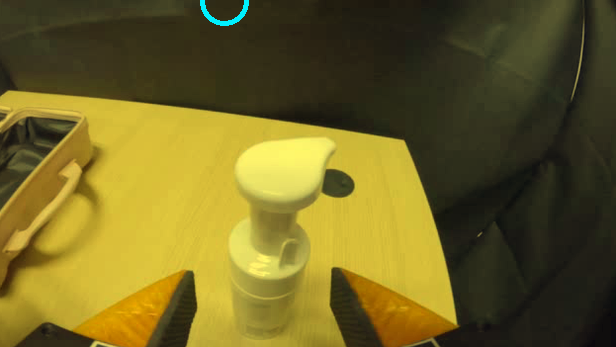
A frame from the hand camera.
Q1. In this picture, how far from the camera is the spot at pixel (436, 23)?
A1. About 47.9 cm.

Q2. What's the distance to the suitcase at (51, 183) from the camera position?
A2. About 31.1 cm.

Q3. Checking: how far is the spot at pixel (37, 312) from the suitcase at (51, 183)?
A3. About 18.7 cm.

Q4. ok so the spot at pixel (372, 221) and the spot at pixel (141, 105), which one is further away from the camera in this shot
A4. The spot at pixel (141, 105).

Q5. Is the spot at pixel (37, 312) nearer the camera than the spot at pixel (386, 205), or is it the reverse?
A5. The spot at pixel (37, 312).

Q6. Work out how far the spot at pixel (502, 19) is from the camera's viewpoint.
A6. About 46.4 cm.

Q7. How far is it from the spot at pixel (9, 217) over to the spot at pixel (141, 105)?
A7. About 39.1 cm.

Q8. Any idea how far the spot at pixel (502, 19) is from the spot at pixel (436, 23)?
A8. About 14.9 cm.

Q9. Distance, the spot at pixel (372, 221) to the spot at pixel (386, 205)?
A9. About 4.2 cm.

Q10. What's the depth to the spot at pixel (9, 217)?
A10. About 23.7 cm.

